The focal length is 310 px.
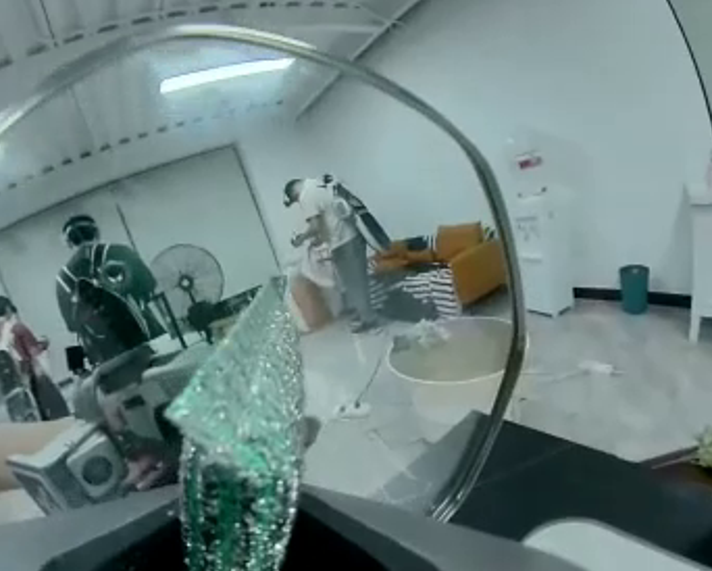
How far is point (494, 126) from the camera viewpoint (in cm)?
262.9

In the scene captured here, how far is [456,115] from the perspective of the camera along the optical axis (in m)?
2.83

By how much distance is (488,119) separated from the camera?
8.664ft

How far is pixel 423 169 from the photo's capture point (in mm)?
3279

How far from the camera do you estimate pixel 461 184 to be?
3.08m
